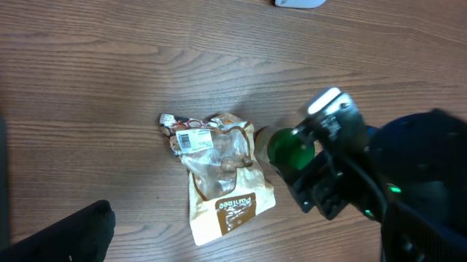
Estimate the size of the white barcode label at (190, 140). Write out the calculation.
Physical size ≈ 4.8 cm
Edge pixels: (178, 143), (210, 136)
Apparent size = sqrt((210 - 178)^2 + (143 - 136)^2) = 33 px
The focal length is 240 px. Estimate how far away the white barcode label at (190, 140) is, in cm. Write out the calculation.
Depth = focal length * physical size / apparent size = 240 * 4.8 / 33 = 34.9 cm
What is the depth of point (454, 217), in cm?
13.7
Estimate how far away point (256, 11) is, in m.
0.40
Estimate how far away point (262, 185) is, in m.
0.40
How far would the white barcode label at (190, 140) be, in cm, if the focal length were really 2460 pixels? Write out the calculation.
Depth = focal length * physical size / apparent size = 2460 * 4.8 / 33 = 357.8 cm
